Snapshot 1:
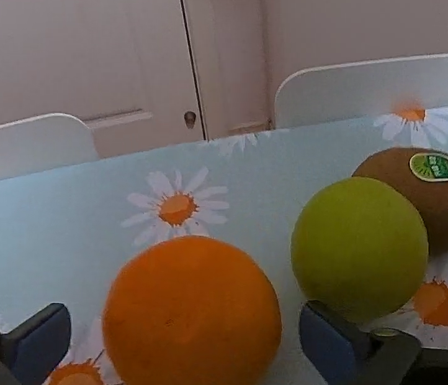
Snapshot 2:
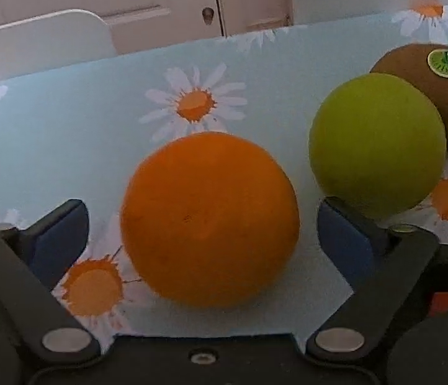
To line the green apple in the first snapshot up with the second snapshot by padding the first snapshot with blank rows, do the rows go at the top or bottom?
bottom

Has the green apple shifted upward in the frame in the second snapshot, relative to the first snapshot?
yes

